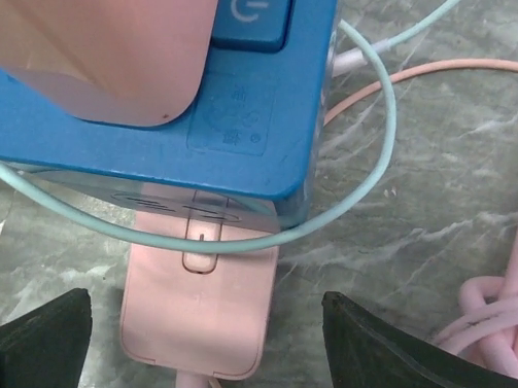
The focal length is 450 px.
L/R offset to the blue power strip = Right 0.5 cm.
